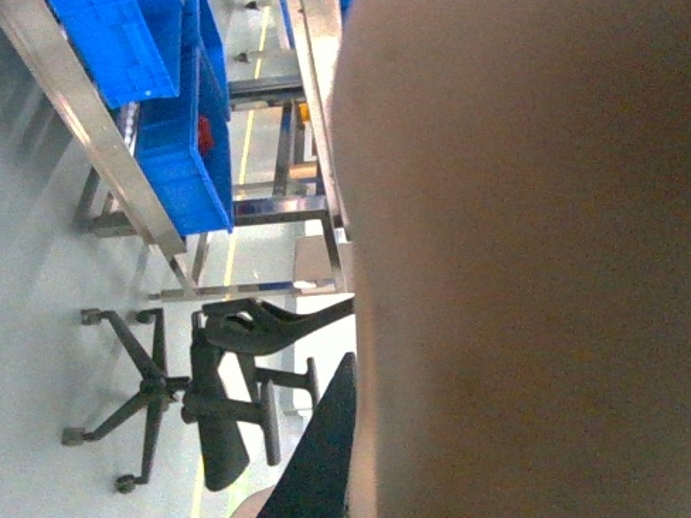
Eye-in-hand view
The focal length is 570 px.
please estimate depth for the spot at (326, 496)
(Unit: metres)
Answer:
0.075 metres
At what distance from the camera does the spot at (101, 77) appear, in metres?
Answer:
1.091 metres
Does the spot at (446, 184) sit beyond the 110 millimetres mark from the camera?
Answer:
no
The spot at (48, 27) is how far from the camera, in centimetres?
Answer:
101.5 centimetres
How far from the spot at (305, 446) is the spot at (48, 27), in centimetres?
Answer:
116.1 centimetres
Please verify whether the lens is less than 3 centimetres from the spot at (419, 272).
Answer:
no
